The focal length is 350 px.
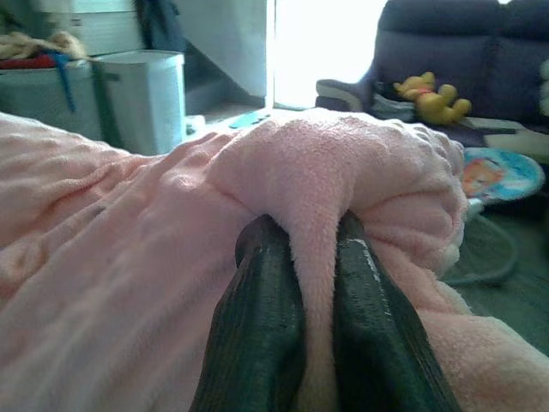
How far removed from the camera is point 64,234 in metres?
0.16

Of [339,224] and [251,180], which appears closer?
[339,224]

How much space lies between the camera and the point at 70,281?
0.13 metres

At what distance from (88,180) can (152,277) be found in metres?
0.12

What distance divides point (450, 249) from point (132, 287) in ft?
0.35

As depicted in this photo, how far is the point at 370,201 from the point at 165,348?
0.07 metres

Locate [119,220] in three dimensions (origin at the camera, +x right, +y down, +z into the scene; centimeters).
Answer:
(-6.2, 0.6, 14.0)

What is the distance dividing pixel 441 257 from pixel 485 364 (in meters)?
0.05

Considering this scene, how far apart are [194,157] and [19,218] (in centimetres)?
10.1

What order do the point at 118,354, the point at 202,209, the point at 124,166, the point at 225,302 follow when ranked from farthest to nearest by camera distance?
the point at 124,166 → the point at 202,209 → the point at 118,354 → the point at 225,302

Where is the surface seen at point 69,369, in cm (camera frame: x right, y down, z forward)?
(-5.9, 4.7, 10.1)

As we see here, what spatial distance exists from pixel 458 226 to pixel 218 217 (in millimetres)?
85

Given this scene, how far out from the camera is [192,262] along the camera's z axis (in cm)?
10.7

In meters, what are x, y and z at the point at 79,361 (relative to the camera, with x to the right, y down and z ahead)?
(-0.056, 0.045, 0.100)

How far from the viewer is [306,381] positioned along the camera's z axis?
6.1 centimetres

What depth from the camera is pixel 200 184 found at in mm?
123

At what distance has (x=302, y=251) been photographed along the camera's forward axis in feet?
0.22

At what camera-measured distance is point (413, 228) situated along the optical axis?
0.11 metres

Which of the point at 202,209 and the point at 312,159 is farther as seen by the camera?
the point at 202,209

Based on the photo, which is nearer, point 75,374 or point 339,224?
point 339,224

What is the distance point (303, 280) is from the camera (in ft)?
0.21

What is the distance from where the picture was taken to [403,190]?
0.358 ft

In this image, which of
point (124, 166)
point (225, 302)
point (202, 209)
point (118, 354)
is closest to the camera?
point (225, 302)
